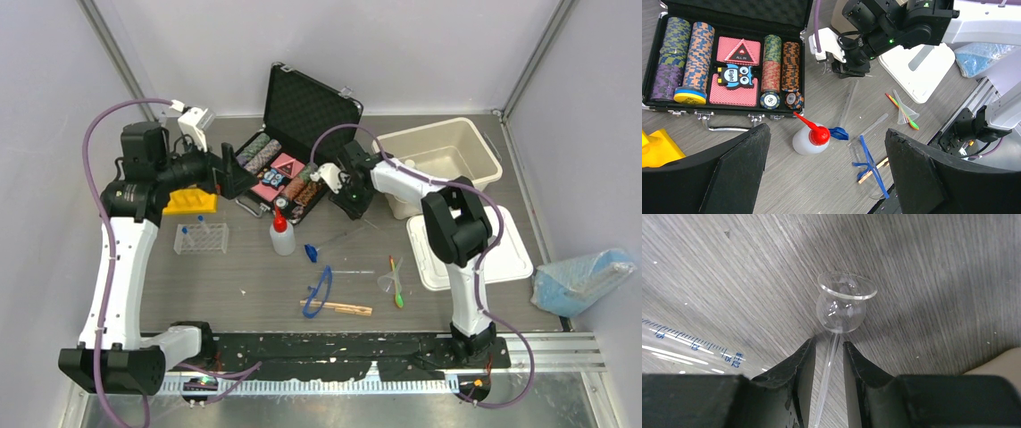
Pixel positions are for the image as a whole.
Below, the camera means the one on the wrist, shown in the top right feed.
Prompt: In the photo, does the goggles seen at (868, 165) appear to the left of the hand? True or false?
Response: false

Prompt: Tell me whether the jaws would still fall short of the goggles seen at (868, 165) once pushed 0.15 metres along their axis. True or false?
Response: false

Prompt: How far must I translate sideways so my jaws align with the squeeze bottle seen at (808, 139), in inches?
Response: It comes to 1.5 inches left.

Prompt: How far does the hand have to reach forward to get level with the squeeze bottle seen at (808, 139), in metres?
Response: 0.097 metres forward.

